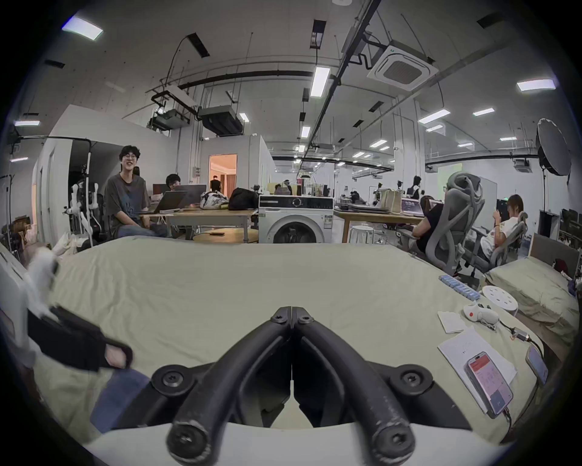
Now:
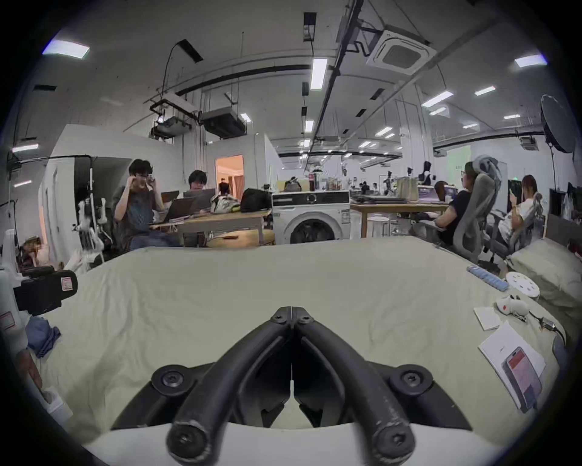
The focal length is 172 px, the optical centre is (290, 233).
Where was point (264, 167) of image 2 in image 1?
[256, 168]
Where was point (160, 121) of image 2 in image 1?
[160, 112]
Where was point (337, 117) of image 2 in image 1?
[334, 126]
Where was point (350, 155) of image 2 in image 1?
[343, 164]
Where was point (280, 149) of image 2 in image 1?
[274, 152]
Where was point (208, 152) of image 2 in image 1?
[203, 148]
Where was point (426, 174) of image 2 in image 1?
[415, 188]
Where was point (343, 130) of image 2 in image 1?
[339, 139]
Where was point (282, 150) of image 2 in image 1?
[277, 153]
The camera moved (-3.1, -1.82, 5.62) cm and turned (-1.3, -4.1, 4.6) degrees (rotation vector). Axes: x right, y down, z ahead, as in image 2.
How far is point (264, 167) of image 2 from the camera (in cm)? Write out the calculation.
Same point in image 1: (256, 168)
Lens distortion: small
With the camera's turn undone = (256, 168) rotated by (1.3, 4.1, -4.6) degrees = (263, 167)
Disparity in x = 263 − 264 = -1 px, too small to triangulate
Depth ≈ 589.4 cm
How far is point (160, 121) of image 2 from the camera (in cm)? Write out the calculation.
Same point in image 1: (160, 112)
Lens distortion: too large to triangulate
Depth ≈ 349.9 cm
